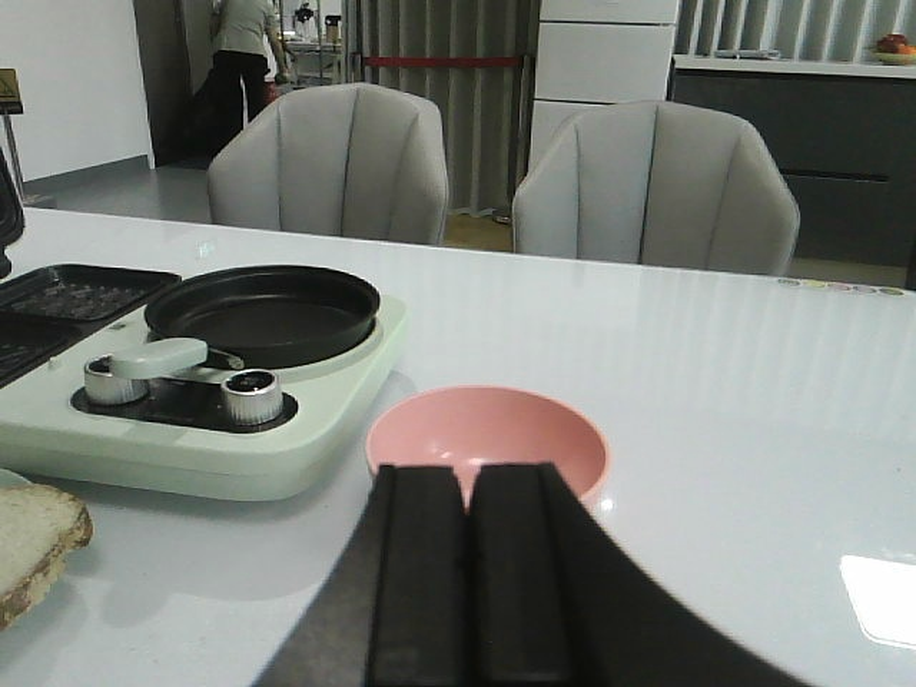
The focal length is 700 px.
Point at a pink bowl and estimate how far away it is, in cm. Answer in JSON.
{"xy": [465, 428], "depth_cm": 43.7}
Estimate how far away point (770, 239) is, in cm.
117.1
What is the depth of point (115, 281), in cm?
61.7
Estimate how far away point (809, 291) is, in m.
0.801
